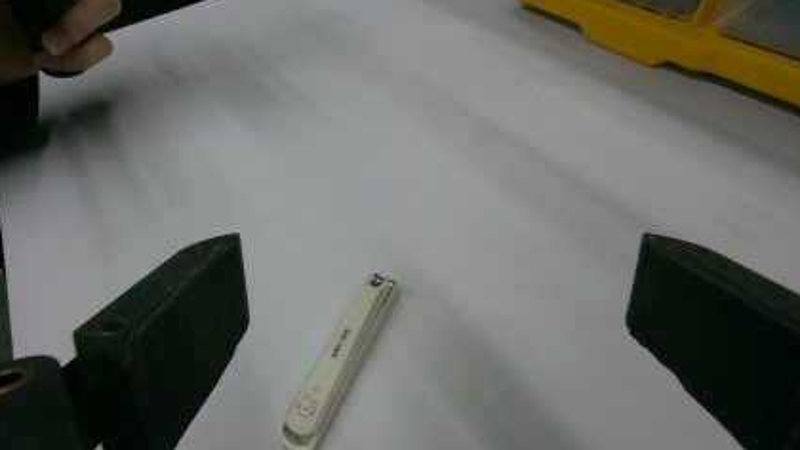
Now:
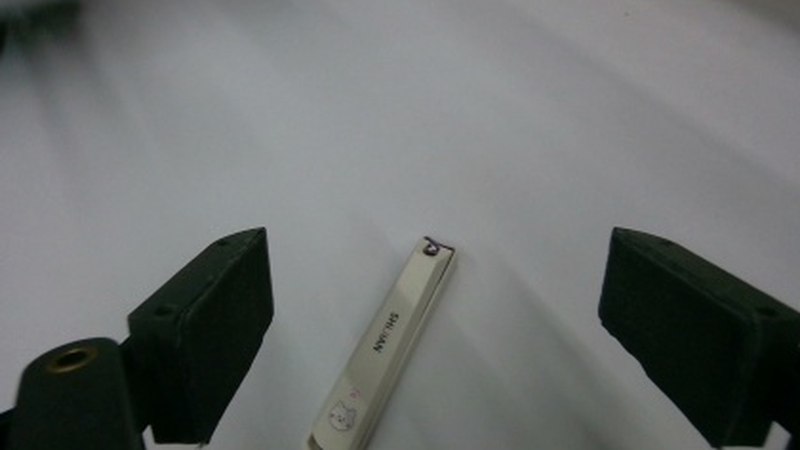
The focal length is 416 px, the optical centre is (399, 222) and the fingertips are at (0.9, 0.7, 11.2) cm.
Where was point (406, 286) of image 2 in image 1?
[356, 309]
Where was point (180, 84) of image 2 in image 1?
[187, 162]
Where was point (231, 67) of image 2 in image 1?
[228, 147]
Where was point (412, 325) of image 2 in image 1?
[361, 337]
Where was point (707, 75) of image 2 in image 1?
[599, 145]
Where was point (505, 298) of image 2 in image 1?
[442, 321]
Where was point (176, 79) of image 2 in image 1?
[184, 158]
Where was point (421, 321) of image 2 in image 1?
[369, 335]
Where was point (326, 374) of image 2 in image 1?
[297, 380]
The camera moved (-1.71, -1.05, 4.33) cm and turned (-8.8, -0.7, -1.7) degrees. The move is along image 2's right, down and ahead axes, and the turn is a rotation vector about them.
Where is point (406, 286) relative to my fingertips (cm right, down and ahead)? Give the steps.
Same point in image 1: (356, 309)
Lens distortion: small
Without the rotation = (356, 309) rotated by (8.8, 0.7, 1.7) degrees = (360, 243)
Disparity in x = 360 - 406 = -46 px
Pixels from centre = 360 - 399 = -39 px
Depth = (focal length * move right - pixels from centre * move ahead) / disparity = (416 * (-1.71) - (-39) * 4.33) / (-46) = (-711.36 - (-168.87)) / (-46) = -542.49 / (-46) = 11.8 cm
Right of the camera = (x - centre x) * depth / focal length = (406 - 399) * 11.8 / 416 = 0.2 cm
Down from the camera = (y - centre y) * depth / focal length = (286 - 222) * 11.8 / 416 = 1.8 cm
From the fingertips = (right, down, depth) - fingertips = (0.2, 1.8, 11.8) - (0.9, 0.7, 11.2) = (-0.7, 1.1, 0.6) cm
If I closed now, would that point be between the fingertips? maybe
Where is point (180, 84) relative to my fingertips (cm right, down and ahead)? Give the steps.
Same point in image 1: (187, 162)
Lens distortion: small
Without the rotation = (187, 162) rotated by (8.8, 0.7, 1.7) degrees = (189, 89)
Disparity in x = 189 - 180 = 9 px, too small to triangulate
Estimated depth ~ 19.3 cm
Right of the camera ~ -10.3 cm
Down from the camera ~ -6.5 cm
From the fingertips = (right, down, depth) - fingertips = (-10.3, -6.5, 19.3) - (0.9, 0.7, 11.2) = (-11.2, -7.2, 8.1) cm
If I closed now, would that point be between the fingertips? no
